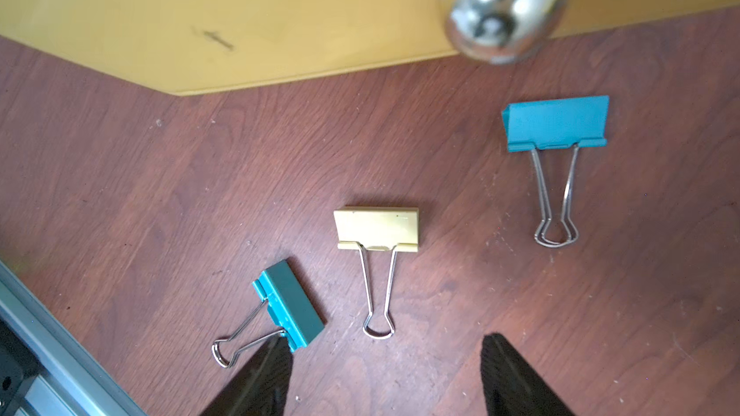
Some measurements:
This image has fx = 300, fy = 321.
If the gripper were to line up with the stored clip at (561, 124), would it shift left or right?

right

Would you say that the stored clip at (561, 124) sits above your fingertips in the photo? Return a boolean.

true

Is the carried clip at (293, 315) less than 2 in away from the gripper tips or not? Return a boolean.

false

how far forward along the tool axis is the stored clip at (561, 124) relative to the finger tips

about 4.0 in

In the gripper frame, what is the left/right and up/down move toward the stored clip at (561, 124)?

right 3.8 in, up 1.7 in

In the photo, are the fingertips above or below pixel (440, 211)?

below

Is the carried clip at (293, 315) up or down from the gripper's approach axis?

down

